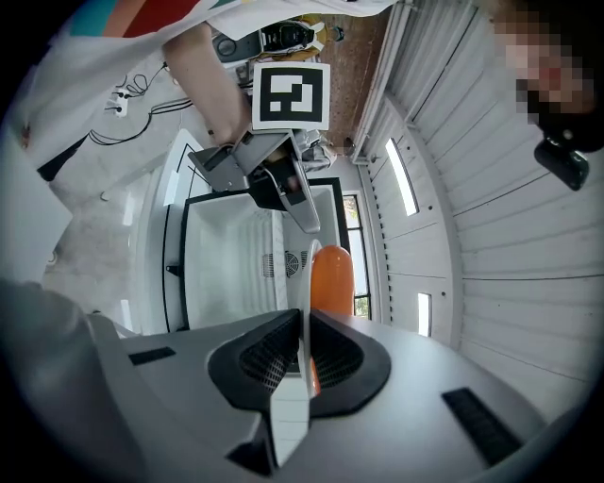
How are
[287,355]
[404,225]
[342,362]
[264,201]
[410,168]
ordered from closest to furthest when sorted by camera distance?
[342,362]
[287,355]
[264,201]
[410,168]
[404,225]

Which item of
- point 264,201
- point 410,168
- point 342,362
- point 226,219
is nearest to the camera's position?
point 342,362

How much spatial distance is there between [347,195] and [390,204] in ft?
3.953

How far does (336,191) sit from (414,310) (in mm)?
2755

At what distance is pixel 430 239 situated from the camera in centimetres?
158.3

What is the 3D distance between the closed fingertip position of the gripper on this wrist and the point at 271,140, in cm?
14.5

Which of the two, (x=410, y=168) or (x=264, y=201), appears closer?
(x=264, y=201)

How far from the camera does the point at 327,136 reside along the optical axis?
2875 millimetres

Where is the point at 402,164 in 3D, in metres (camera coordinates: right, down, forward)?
(1.316, -0.996, 1.519)

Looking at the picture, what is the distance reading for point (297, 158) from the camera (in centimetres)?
13.8

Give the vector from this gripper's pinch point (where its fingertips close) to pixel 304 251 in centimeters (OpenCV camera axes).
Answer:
(1.5, -1.2, 41.9)

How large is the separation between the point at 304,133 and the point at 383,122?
10.979 feet

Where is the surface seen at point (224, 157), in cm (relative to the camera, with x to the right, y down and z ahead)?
(-8.8, -9.4, 13.6)

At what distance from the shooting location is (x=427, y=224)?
1.630m

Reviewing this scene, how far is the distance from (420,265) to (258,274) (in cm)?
239.9

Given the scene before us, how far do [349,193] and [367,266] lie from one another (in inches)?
73.46

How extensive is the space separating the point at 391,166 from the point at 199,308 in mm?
3204

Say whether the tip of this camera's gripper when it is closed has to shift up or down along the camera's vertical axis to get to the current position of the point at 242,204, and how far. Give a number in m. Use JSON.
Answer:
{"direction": "up", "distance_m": 0.157}

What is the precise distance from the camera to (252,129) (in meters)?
0.100

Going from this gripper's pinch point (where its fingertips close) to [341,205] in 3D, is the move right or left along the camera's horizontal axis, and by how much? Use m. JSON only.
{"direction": "right", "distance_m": 0.102}

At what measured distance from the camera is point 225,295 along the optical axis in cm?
47.9

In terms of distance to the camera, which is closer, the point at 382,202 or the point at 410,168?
the point at 410,168

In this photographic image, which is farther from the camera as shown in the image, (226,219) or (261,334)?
(226,219)

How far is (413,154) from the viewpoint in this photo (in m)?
1.618

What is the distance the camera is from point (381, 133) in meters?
2.275

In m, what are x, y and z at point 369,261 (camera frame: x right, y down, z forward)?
(1.579, 0.506, 3.155)

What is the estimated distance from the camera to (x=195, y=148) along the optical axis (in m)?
0.422
